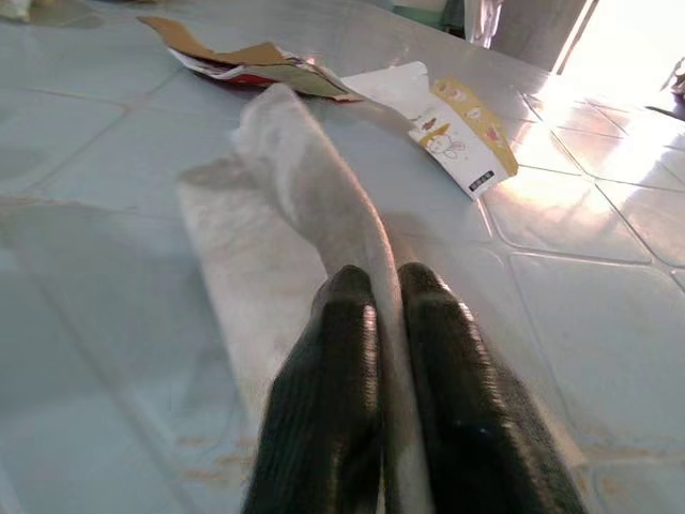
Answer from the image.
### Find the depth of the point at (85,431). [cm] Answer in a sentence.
The depth of the point at (85,431) is 11.3 cm.

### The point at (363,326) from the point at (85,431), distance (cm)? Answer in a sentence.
The direct distance between the point at (363,326) and the point at (85,431) works out to 9.0 cm.

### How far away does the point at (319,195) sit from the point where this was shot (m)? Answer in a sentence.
The range from the camera to the point at (319,195) is 0.118 m.

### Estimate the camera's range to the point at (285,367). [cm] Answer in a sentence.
From the lens, the point at (285,367) is about 6.8 cm away.

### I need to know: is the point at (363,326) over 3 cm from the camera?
Yes

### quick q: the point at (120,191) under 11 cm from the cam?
No

